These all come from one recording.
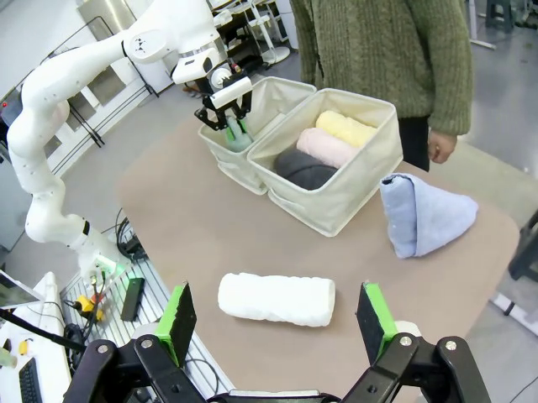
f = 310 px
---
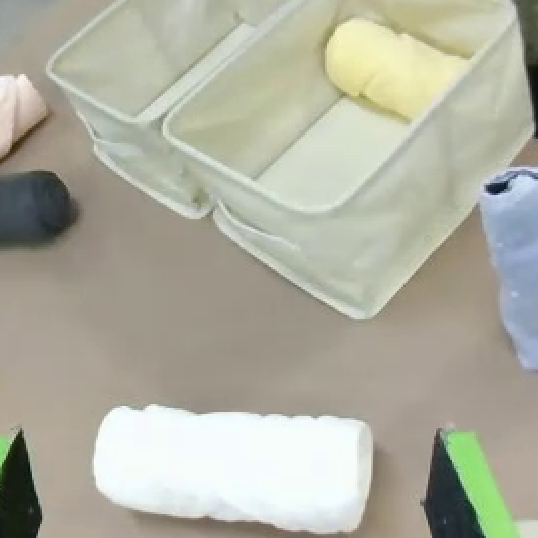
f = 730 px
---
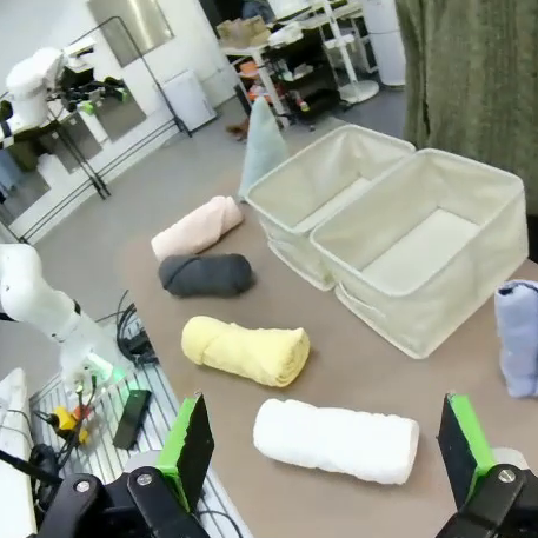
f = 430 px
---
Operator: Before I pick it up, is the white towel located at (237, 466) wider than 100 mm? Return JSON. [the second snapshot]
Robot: {"answer": false}
